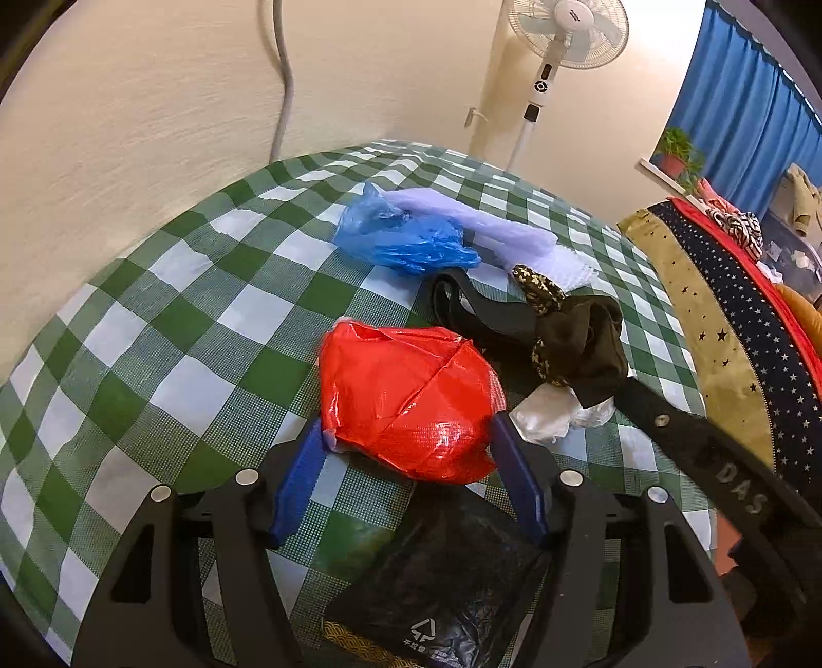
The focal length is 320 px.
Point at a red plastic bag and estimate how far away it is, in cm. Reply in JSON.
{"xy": [405, 401], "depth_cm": 11.2}
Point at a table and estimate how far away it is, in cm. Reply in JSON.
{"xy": [170, 329], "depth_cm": 12.5}
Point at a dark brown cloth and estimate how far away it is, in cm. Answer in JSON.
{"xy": [580, 344], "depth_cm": 12.2}
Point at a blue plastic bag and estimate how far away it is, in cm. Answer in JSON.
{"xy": [405, 241], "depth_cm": 18.1}
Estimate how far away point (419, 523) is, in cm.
10.9
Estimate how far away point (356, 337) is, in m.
0.130
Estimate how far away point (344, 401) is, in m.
0.112
